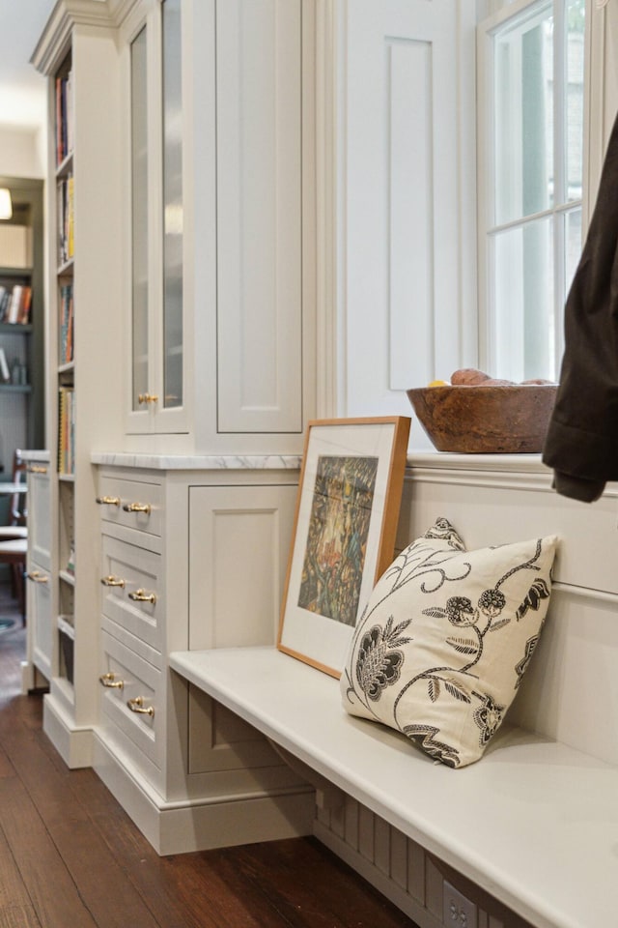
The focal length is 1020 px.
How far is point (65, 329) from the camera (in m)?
3.545
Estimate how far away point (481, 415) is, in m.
2.004
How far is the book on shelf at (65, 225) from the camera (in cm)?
353.7
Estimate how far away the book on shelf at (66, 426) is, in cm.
349.8
